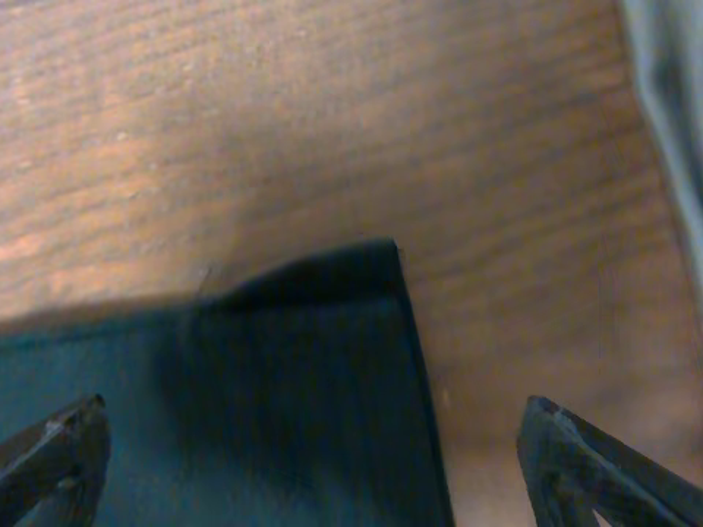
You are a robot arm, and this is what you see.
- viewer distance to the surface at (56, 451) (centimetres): 7.3
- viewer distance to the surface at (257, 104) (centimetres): 12.6
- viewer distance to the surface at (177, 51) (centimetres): 12.9
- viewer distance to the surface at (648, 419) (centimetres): 11.3
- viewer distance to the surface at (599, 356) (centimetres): 11.5
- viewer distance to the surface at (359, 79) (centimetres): 12.5
